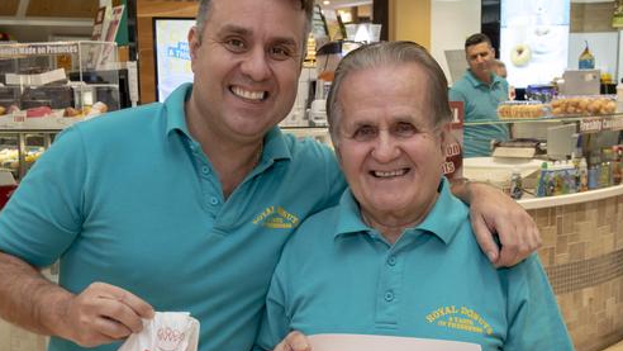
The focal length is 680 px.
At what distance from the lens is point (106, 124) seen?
1.69m

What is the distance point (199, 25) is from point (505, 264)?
91 centimetres

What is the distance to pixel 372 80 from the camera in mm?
1481

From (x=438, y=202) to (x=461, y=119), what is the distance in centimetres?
127

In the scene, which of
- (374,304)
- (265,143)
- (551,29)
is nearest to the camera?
(374,304)

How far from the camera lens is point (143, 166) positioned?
164 centimetres

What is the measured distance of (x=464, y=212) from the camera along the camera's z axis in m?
1.61

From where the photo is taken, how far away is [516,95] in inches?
310

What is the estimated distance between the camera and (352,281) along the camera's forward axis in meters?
1.49

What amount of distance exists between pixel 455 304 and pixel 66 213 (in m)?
0.91

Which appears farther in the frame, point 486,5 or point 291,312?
point 486,5

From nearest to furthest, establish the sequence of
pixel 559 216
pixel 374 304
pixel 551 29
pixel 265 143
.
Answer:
1. pixel 374 304
2. pixel 265 143
3. pixel 559 216
4. pixel 551 29

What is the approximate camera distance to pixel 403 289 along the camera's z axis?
1.44 m

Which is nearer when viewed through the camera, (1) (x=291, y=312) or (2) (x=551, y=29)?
(1) (x=291, y=312)

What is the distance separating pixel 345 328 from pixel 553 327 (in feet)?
1.47

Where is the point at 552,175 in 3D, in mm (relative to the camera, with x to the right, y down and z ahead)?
(1558, 0, 4469)

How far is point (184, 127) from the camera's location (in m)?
1.67

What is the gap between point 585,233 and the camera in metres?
4.67

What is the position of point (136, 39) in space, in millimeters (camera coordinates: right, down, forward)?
(-1580, -1221, 6042)

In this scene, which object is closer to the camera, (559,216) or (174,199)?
(174,199)

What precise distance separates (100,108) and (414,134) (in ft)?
10.1

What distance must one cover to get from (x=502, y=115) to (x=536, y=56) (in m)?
4.46

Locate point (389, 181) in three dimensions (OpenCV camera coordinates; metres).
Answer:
(0.17, 0.01, 1.49)
